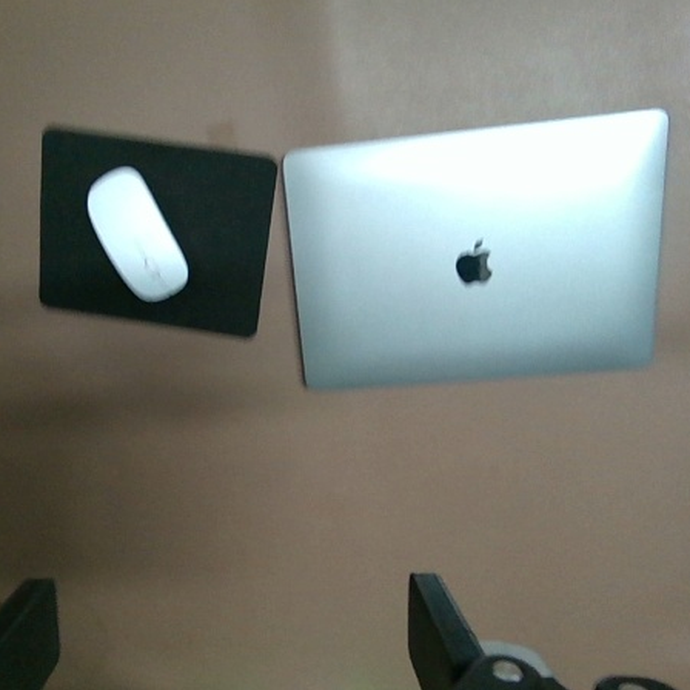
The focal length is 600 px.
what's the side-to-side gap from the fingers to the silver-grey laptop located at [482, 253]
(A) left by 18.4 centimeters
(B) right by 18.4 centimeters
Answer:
B
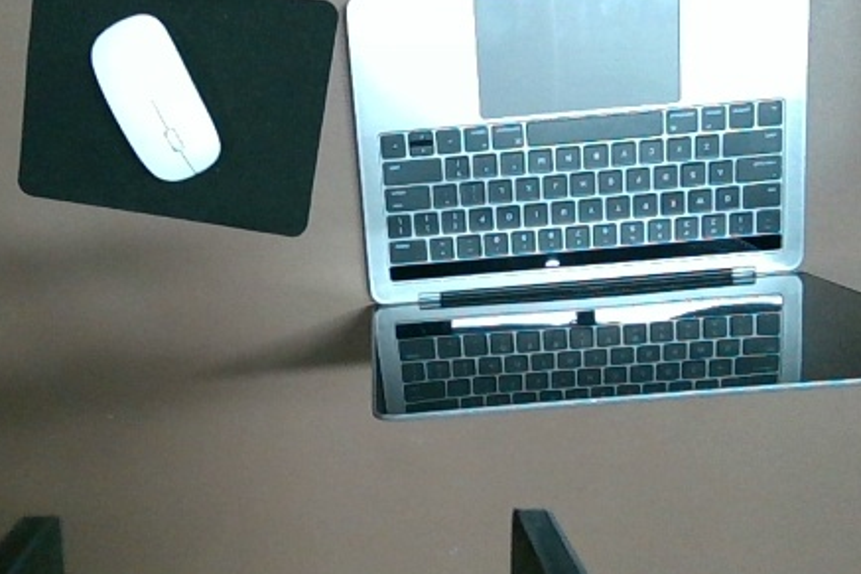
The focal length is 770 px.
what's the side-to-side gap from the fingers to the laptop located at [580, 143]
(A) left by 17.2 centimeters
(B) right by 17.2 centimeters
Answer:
B
